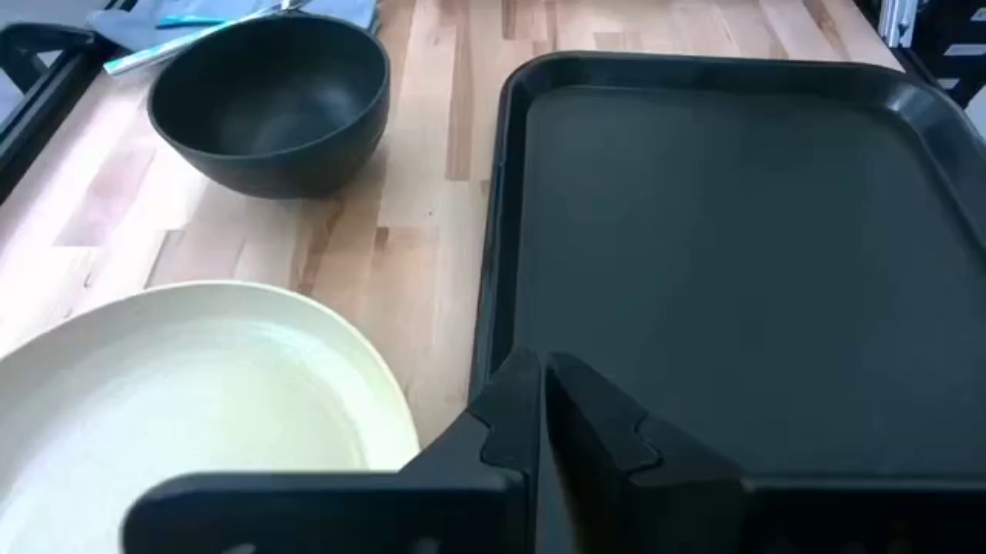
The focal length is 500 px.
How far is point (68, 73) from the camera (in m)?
0.43
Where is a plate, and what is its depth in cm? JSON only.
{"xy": [184, 383], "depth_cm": 27.8}
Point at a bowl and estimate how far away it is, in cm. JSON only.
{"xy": [271, 100], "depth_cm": 39.1}
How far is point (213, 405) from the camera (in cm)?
27.5
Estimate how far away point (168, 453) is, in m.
0.26
